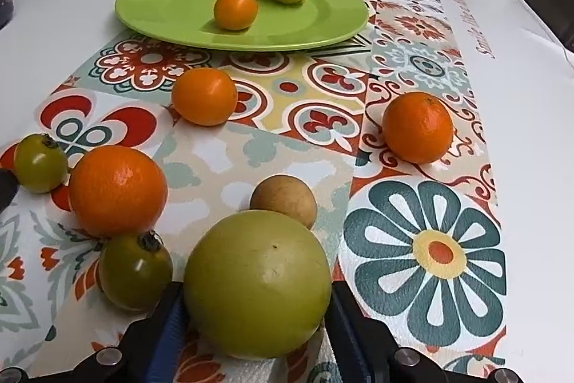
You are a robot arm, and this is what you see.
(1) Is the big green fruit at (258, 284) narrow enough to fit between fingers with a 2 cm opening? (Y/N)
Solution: N
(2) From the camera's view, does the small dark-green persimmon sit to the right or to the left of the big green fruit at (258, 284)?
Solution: left
